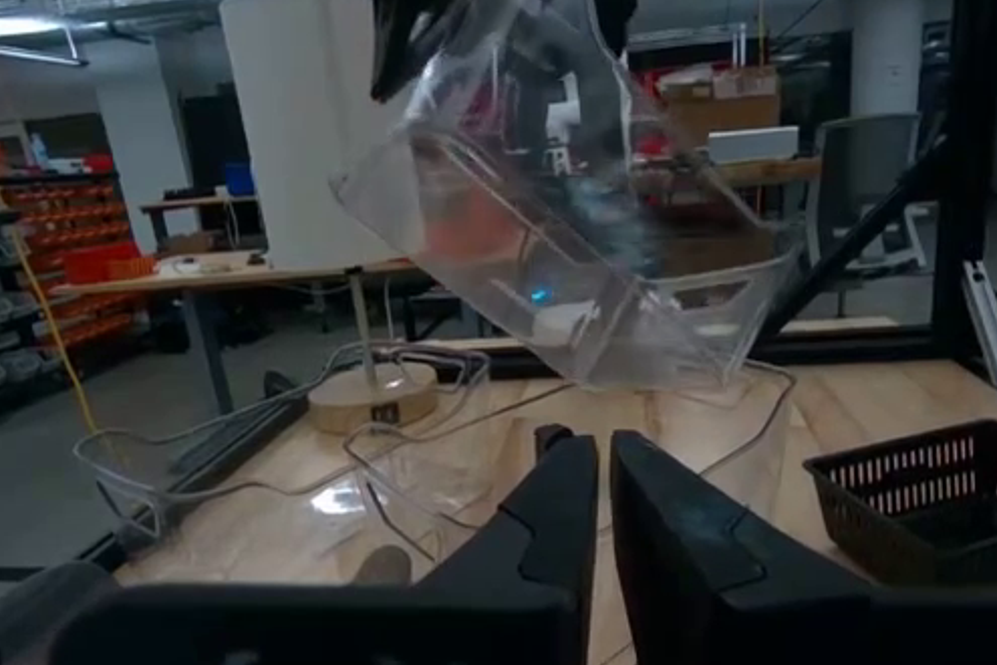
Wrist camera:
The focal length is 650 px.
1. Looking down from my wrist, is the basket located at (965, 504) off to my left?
no
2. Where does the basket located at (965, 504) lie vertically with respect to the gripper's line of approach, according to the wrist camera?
down by 19.7 centimetres
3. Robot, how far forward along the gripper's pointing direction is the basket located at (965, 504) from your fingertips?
29.1 centimetres
